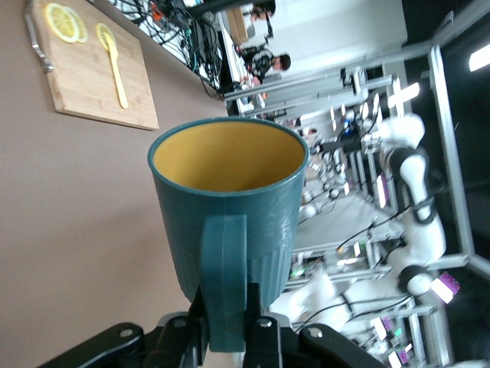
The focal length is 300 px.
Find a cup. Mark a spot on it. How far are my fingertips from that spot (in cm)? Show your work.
Where the fingertips would meet: pixel (228, 299), depth ~ 16.4 cm
Cup: pixel (228, 174), depth ~ 18.6 cm
Forward = object depth - fingertip depth = 18.6 - 16.4 = 2.2 cm
Right of the fingertips ~ -0.1 cm
Down from the fingertips ~ -7.0 cm
Total distance = sqrt(forward**2 + right**2 + down**2) = sqrt(2.2**2 + (-0.1)**2 + (-7.0)**2) = 7.3 cm
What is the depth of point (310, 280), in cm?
97.2
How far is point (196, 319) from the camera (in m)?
0.124
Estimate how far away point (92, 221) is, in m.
0.505
